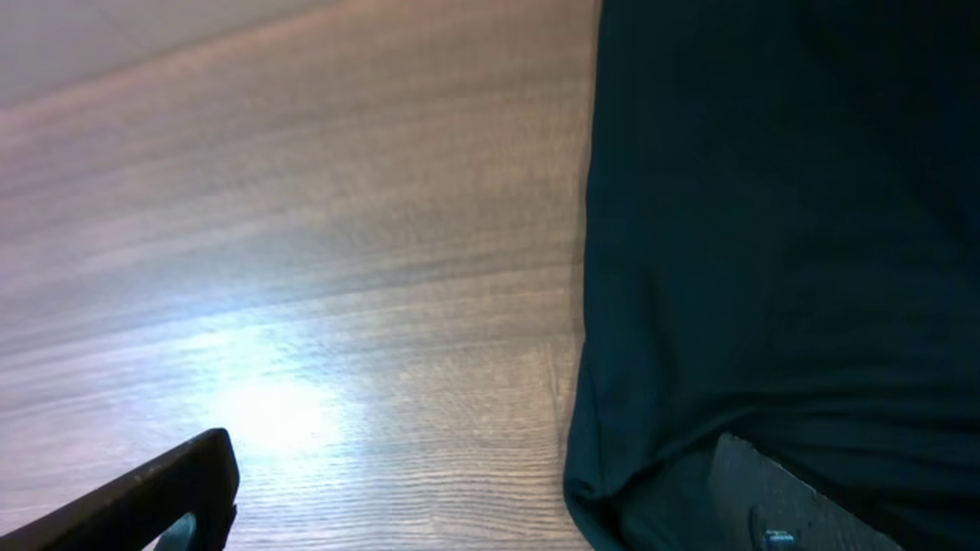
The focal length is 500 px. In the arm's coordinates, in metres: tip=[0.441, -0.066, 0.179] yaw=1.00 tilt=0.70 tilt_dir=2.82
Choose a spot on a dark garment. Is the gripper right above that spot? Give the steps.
Dark garment: at (784, 196)
Going straight down, the gripper lands at: (554, 418)
Error right in the picture ≈ 0.127 m
Error up in the picture ≈ 0.117 m
Picture right, in the arm's axes = (cos(yaw), sin(yaw)) = (cos(1.00), sin(1.00)) = (0.540, 0.841)
Picture up, in the arm's axes = (-sin(yaw), cos(yaw)) = (-0.841, 0.540)
Move = error right × picture right + error up × picture up = 0.127 × (0.540, 0.841) + 0.117 × (-0.841, 0.540) = (-0.030, 0.170) m
Goal = tip + move = (0.441, -0.066) + (-0.030, 0.170) = (0.411, 0.104) m
Distance to move = √((-0.030)² + 0.170²) = 0.173 m
Lined up (within 0.02 m)? 0.173 ≥ 0.02, so no
